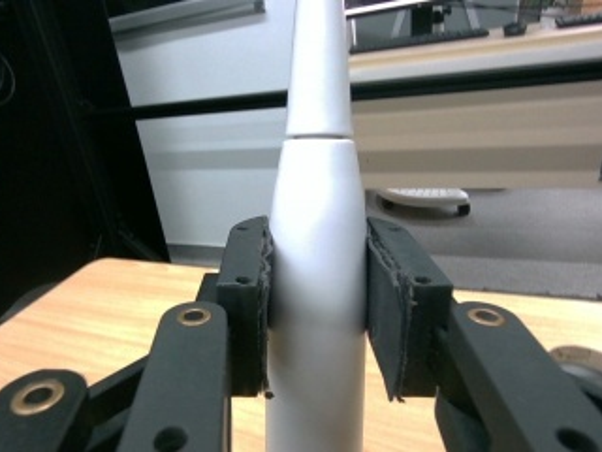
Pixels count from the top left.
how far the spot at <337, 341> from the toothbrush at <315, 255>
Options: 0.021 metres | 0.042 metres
0.021 metres
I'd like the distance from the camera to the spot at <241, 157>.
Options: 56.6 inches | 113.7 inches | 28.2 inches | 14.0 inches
56.6 inches
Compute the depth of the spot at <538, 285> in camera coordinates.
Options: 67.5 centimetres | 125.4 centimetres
125.4 centimetres
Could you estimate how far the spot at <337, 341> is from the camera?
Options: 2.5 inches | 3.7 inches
3.7 inches
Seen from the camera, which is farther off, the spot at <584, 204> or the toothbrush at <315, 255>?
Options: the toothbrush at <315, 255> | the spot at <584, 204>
the spot at <584, 204>
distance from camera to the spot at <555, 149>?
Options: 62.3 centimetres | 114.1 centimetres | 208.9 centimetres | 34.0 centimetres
114.1 centimetres
